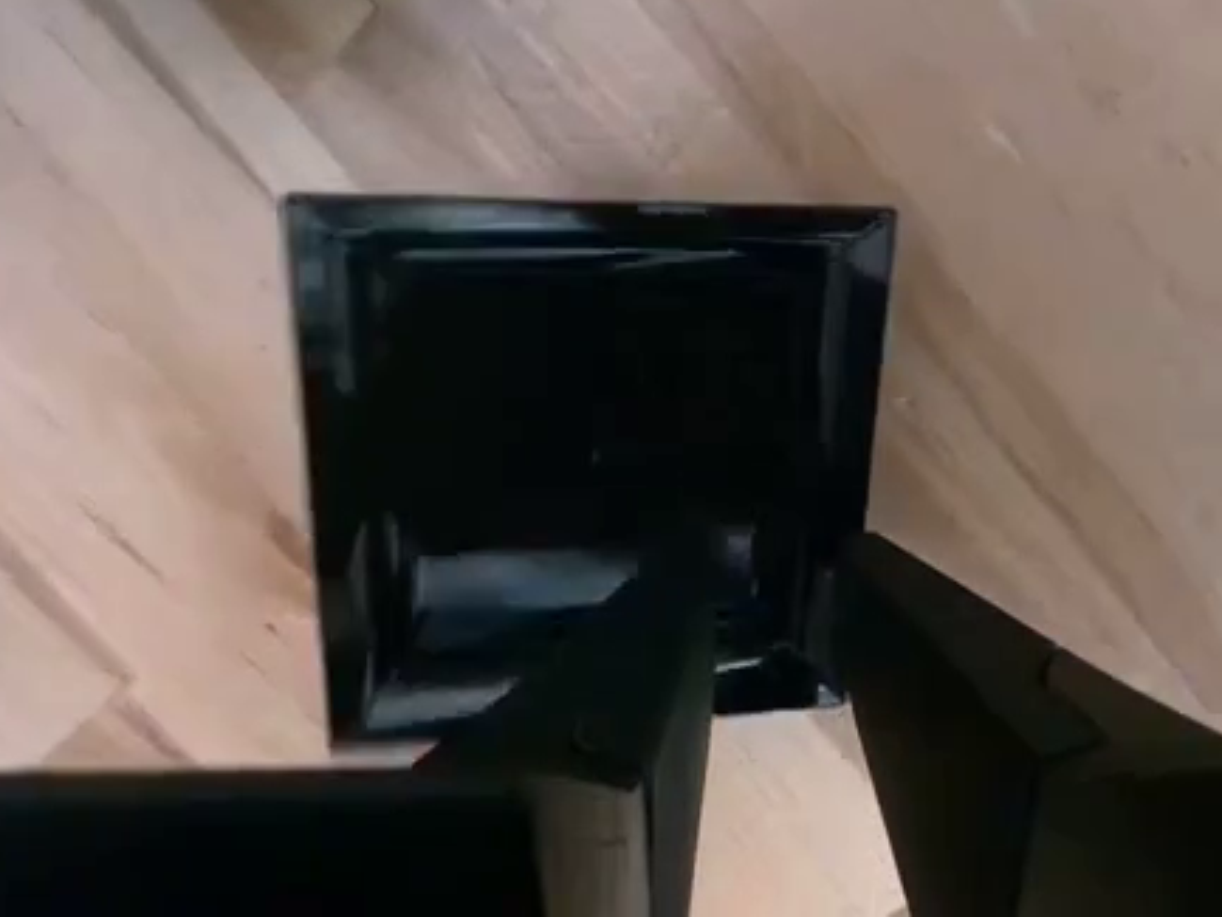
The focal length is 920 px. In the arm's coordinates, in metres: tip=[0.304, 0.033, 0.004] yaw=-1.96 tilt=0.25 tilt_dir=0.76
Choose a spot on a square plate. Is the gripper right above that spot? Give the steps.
Square plate: at (594, 438)
Spot straight below the gripper: (801, 541)
Offset right in the image ≈ -0.026 m
Offset up in the image ≈ 0.013 m
Image right, in the arm's axes = (cos(yaw), sin(yaw)) = (cos(-1.96), sin(-1.96)) = (-0.379, -0.925)
Image up, in the arm's axes = (-sin(yaw), cos(yaw)) = (0.925, -0.379)
Move = offset right × image right + offset up × image up = -0.026 × (-0.379, -0.925) + 0.013 × (0.925, -0.379) = (0.022, 0.019) m
New position = tip + move = (0.304, 0.033) + (0.022, 0.019) = (0.326, 0.052) m
Distance to move = √(0.022² + 0.019²) = 0.029 m
Lined up (within 0.02 m)? 0.029 ≥ 0.02, so no
